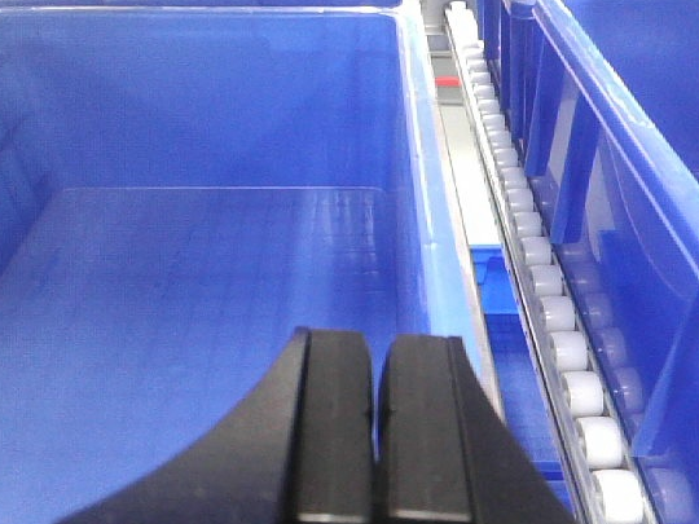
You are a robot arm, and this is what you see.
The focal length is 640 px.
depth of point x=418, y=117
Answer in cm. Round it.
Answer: It's roughly 35 centimeters from the lens.
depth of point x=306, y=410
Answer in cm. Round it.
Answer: It's roughly 10 centimeters from the lens.
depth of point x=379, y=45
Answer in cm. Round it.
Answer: It's roughly 47 centimeters from the lens.
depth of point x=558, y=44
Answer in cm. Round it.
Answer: It's roughly 44 centimeters from the lens.
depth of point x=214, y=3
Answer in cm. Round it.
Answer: It's roughly 49 centimeters from the lens.
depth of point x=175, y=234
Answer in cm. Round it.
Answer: It's roughly 52 centimeters from the lens.
